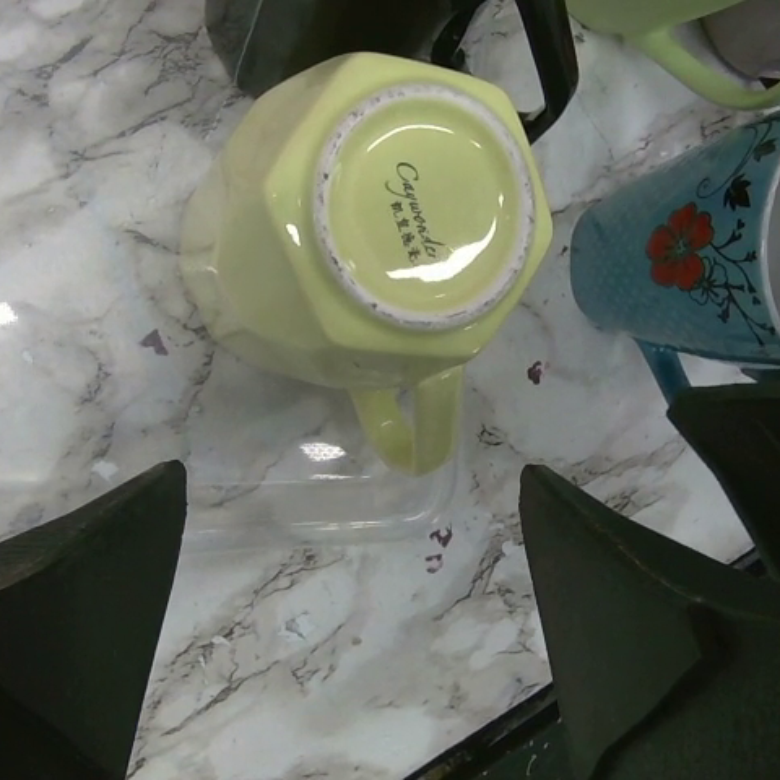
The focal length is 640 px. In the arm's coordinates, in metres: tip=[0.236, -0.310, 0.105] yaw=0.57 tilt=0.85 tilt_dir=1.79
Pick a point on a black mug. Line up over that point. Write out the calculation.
Black mug: pixel (265, 39)
Where the gripper would land: (271, 429)
Gap right in the picture: about -0.011 m
Gap up in the picture: about 0.114 m
Picture right, in the arm's axes = (cos(yaw), sin(yaw)) = (cos(0.57), sin(0.57)) = (0.842, 0.540)
Picture up, in the arm's axes = (-sin(yaw), cos(yaw)) = (-0.540, 0.842)
Move = gap right * picture right + gap up * picture up = -0.011 * (0.842, 0.540) + 0.114 * (-0.540, 0.842) = (-0.071, 0.090) m
Target = tip + move = (0.236, -0.310) + (-0.071, 0.090) = (0.165, -0.220) m
Length of the move = sqrt((-0.071)^2 + 0.090^2) = 0.115 m
Lined up before moving (within 0.02 m)? 0.115 >= 0.02, so no
